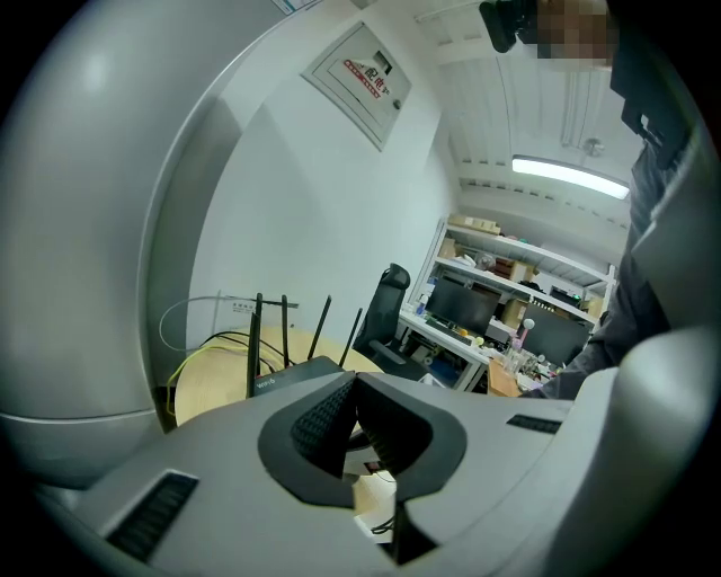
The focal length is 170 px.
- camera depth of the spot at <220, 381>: 27.9 cm
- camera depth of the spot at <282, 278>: 61.2 cm
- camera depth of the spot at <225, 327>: 50.5 cm
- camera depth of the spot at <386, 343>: 147.7 cm
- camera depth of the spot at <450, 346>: 129.7 cm
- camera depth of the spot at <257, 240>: 50.1 cm
